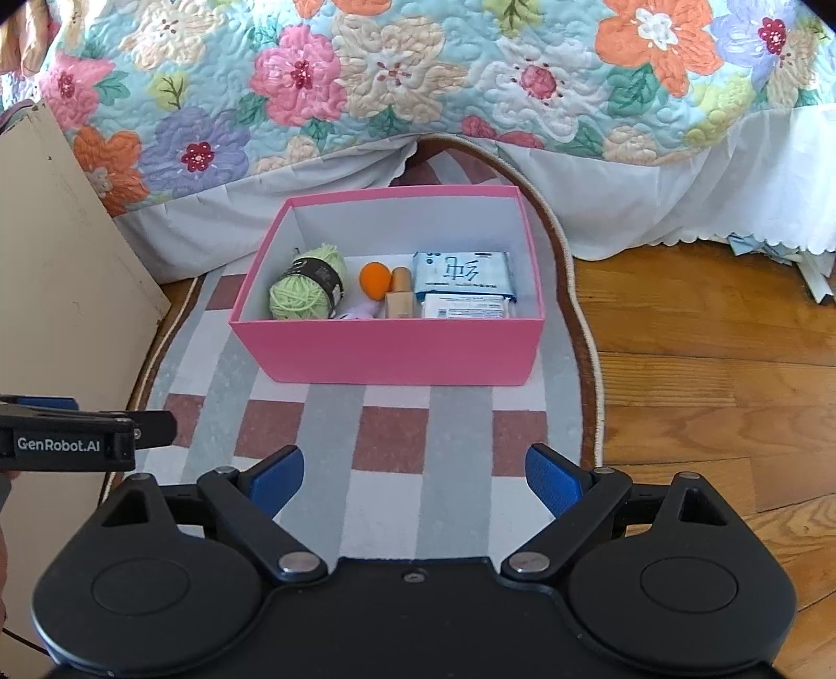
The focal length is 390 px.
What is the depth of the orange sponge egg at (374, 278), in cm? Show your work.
Real span ~ 4.3 cm
Edge pixels: (365, 294), (384, 265)
Span in pixels = sqrt((384 - 365)**2 + (294 - 265)**2) = 35 px
Distance = focal length * real span / span in pixels = 390 * 4.3 / 35 = 47.9 cm
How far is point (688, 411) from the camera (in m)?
0.363
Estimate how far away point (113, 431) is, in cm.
12.5
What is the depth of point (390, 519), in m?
0.336
